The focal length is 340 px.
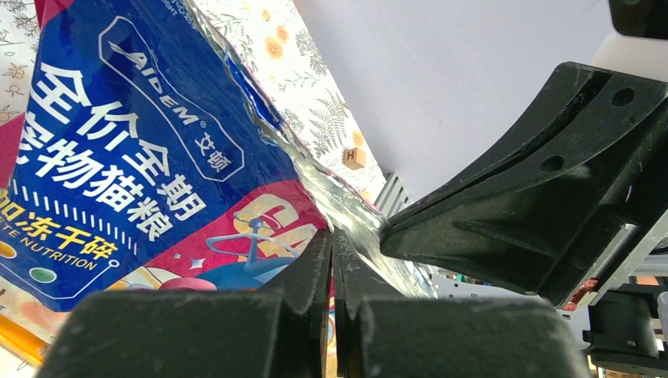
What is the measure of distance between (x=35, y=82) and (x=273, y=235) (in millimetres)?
109

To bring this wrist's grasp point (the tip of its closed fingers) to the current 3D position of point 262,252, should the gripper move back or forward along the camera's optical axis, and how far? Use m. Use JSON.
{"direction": "forward", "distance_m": 0.022}

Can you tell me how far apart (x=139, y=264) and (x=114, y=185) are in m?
0.047

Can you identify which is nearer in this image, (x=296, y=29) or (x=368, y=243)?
(x=368, y=243)

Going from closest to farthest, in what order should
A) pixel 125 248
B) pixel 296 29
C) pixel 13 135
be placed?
pixel 125 248, pixel 13 135, pixel 296 29

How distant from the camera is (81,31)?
12.1 cm

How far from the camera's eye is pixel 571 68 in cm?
14.9

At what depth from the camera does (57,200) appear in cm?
14.5

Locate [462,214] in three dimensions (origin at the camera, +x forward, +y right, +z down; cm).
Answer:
(14.8, 5.5, 1.0)

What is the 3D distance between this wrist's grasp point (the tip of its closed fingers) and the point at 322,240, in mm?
26

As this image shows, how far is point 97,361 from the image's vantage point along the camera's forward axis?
0.030m

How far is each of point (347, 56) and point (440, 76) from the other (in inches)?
7.20

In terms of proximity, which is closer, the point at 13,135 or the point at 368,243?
the point at 368,243

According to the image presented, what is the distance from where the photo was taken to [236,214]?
158 mm

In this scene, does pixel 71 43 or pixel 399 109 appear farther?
pixel 399 109

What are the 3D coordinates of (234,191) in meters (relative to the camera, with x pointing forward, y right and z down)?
(0.150, -0.045, 0.000)

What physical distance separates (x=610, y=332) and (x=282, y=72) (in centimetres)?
56.2

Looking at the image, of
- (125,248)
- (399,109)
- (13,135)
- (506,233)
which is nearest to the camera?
(506,233)

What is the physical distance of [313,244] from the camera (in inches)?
4.70

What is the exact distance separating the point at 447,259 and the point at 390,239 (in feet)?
0.105

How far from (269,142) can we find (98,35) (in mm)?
73

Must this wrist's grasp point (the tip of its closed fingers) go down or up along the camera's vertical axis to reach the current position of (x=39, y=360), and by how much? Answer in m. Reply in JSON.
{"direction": "down", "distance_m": 0.112}

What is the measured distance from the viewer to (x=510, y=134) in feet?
0.517

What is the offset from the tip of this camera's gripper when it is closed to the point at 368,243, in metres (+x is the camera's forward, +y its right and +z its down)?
(0.003, 0.017, 0.004)

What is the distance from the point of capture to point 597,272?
0.477 feet

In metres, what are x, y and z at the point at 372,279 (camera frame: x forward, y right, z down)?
(0.088, 0.009, 0.023)

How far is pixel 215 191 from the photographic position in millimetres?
152
